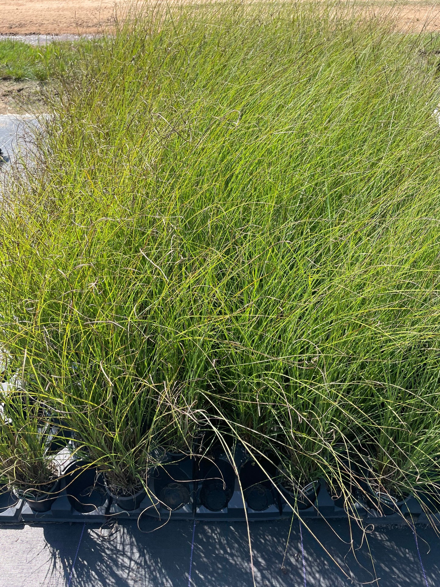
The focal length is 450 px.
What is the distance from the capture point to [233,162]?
188 centimetres

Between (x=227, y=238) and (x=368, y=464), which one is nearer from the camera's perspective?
(x=368, y=464)

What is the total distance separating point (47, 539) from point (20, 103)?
3.50 metres

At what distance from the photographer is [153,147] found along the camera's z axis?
191 cm

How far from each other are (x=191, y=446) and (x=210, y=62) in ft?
7.45

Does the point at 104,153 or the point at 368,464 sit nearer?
the point at 368,464

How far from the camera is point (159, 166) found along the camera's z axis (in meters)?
1.78

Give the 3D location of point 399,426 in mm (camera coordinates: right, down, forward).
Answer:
(515, 380, 1294)

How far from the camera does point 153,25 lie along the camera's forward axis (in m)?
3.46

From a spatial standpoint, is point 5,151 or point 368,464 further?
point 5,151

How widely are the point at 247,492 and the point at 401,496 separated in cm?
46

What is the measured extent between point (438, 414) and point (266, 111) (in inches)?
63.5

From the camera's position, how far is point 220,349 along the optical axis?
1.27m

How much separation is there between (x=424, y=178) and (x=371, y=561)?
5.13 feet

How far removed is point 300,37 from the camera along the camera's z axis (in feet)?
10.5

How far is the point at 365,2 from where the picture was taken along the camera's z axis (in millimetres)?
4957

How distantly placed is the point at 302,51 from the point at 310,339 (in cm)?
235

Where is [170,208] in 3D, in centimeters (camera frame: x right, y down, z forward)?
(-17, -30, 158)

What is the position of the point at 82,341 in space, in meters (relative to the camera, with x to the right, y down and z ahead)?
(-0.37, 0.13, 1.23)

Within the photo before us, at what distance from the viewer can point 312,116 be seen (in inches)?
84.3

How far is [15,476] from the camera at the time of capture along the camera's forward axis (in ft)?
4.07

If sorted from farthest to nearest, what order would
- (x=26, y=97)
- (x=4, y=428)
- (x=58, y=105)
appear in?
(x=26, y=97), (x=58, y=105), (x=4, y=428)

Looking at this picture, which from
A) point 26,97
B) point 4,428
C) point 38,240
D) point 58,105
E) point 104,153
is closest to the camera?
point 4,428
